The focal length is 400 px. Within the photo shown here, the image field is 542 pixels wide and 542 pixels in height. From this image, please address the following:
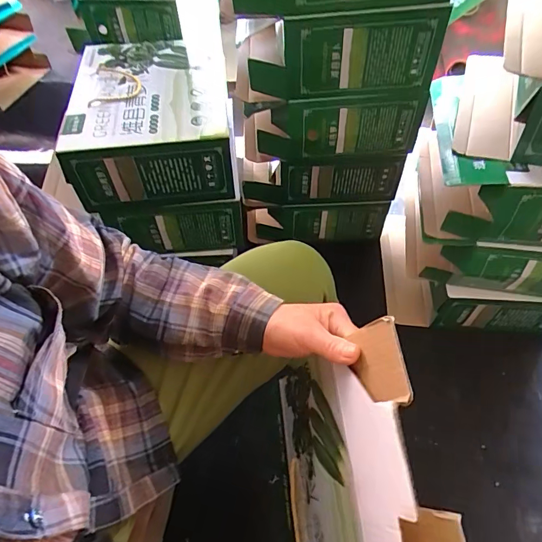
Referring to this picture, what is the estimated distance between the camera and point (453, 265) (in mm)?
776

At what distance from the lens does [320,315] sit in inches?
14.65

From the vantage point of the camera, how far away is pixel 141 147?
2.048 feet

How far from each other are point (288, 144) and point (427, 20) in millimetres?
314

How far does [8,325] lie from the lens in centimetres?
24.8

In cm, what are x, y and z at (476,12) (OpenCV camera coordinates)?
(96.7, -121.3, 185.6)

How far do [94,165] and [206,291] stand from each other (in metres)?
0.376

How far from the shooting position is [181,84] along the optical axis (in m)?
0.744

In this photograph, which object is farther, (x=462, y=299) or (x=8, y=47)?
(x=8, y=47)

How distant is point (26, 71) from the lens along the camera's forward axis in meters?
1.598

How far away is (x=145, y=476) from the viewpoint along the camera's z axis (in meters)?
0.429

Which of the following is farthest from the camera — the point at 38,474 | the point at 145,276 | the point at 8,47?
the point at 8,47

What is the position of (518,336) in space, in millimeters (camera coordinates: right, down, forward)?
(554, 146, 884)

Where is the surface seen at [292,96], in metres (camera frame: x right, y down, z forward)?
(0.040, -0.324, 0.732)

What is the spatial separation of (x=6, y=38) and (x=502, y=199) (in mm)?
1834

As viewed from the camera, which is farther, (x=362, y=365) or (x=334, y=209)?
(x=334, y=209)

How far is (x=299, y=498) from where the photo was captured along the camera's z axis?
1.732ft

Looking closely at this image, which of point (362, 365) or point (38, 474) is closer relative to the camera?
point (38, 474)

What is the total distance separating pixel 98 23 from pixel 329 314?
1065 mm

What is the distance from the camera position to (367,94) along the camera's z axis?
2.413 feet

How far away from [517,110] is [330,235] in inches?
20.04

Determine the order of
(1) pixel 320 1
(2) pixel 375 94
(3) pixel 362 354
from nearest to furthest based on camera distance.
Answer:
(3) pixel 362 354 → (1) pixel 320 1 → (2) pixel 375 94

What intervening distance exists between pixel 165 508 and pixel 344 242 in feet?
2.364
